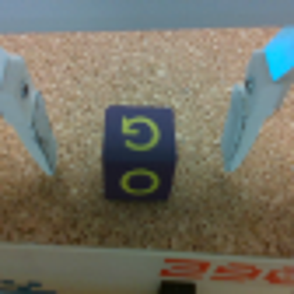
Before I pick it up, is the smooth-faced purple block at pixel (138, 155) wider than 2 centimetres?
yes
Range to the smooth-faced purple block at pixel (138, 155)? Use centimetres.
about 17.2 centimetres
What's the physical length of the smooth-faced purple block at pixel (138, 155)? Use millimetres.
about 46 millimetres
